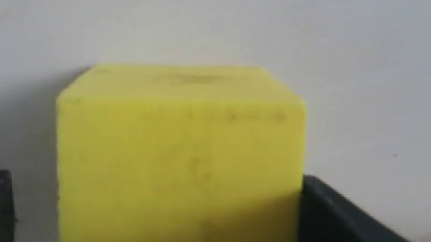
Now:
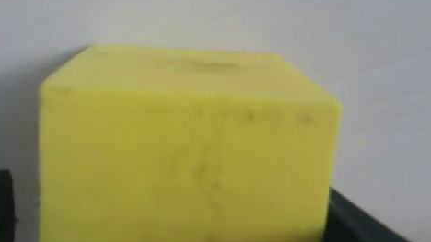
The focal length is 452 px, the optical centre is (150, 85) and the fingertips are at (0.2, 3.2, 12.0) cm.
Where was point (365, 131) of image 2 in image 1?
[334, 137]
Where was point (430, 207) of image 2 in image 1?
[396, 205]
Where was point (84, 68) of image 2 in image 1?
[88, 82]
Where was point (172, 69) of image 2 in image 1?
[168, 82]
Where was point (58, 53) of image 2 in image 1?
[62, 72]
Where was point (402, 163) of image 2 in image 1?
[369, 166]
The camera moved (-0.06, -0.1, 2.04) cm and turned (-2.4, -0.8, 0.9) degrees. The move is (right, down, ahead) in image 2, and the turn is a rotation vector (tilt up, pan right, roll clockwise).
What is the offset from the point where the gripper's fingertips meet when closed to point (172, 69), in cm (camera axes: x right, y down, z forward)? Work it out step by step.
Same point in image 1: (168, 82)
Lens distortion: small
Corrected for the turn = (168, 82) rotated by (2.4, 0.8, -0.9) degrees = (174, 63)
Disparity in y = 63 − 69 = -6 px, too small to triangulate
Estimated depth ≈ 10.7 cm
Right of the camera = (x − centre x) × depth ÷ focal length = (172 − 150) × 10.7 ÷ 452 = 0.5 cm
Down from the camera = (y − centre y) × depth ÷ focal length = (69 − 85) × 10.7 ÷ 452 = -0.4 cm
Offset = (right, down, depth) − fingertips = (0.5, -0.4, 10.7) − (0.2, 3.2, 12.0) = (0.3, -3.6, -1.3) cm
Would closing now pinch that exact spot? no
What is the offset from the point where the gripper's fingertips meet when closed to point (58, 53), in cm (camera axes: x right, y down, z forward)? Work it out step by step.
Same point in image 1: (62, 72)
Lens distortion: small
Corrected for the turn = (62, 72) rotated by (2.4, 0.8, -0.9) degrees = (68, 54)
Disparity in x = 68 − 58 = 10 px
Pixels from centre = 68 − 150 = -82 px
Depth = (focal length × move right − pixels from centre × move ahead) ÷ disparity = (452 × (-0.06) − (-82) × 2.04) ÷ 10 = (-27.12 − (-167.28)) ÷ 10 = 140.16 ÷ 10 = 14.0 cm
Right of the camera = (x − centre x) × depth ÷ focal length = (58 − 150) × 14.0 ÷ 452 = -2.8 cm
Down from the camera = (y − centre y) × depth ÷ focal length = (53 − 85) × 14.0 ÷ 452 = -1.0 cm
Offset = (right, down, depth) − fingertips = (-2.8, -1.0, 14.0) − (0.2, 3.2, 12.0) = (-3.0, -4.2, 2.0) cm
Would closing now pinch that exact spot? no
